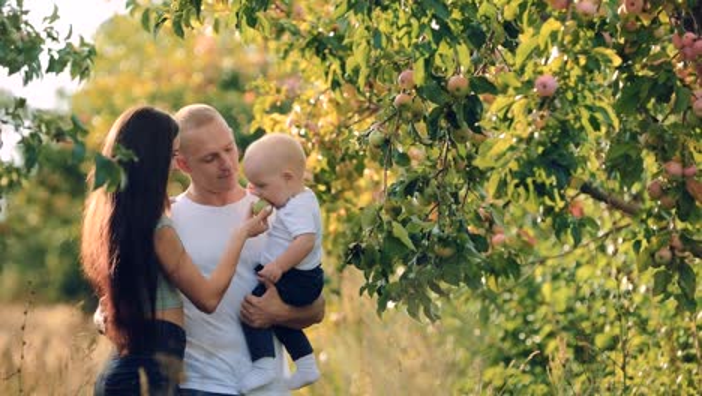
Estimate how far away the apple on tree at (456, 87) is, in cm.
1050.0
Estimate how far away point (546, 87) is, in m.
10.602
